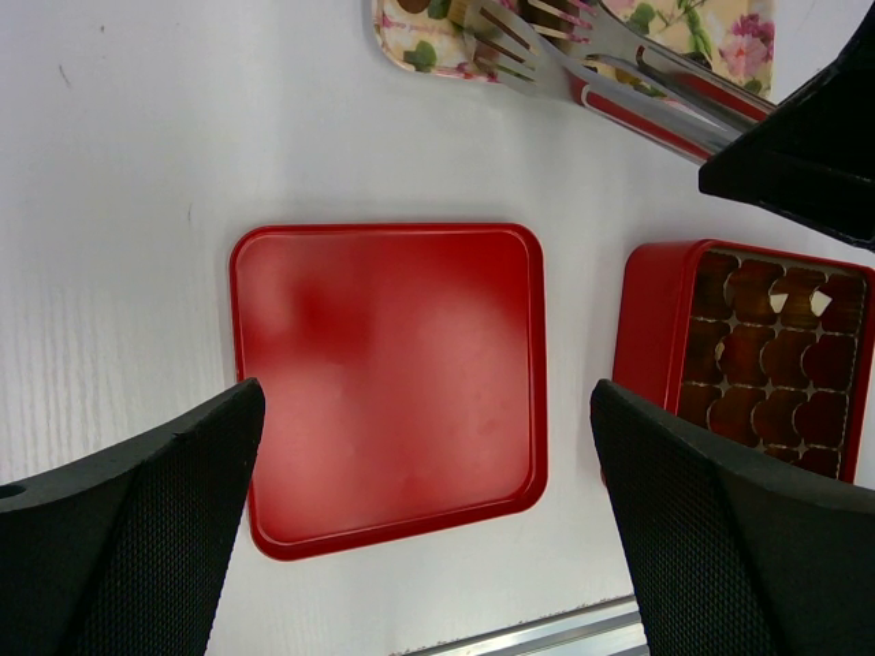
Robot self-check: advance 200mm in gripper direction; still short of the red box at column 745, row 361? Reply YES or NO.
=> NO
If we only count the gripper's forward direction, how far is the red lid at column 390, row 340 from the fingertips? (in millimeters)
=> ~117mm
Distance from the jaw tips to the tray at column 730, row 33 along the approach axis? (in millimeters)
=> ~328mm
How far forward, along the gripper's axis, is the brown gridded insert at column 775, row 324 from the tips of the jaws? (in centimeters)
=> ~15.5cm
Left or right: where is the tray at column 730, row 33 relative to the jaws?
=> right
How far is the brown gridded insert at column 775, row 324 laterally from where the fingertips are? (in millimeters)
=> 238mm to the right
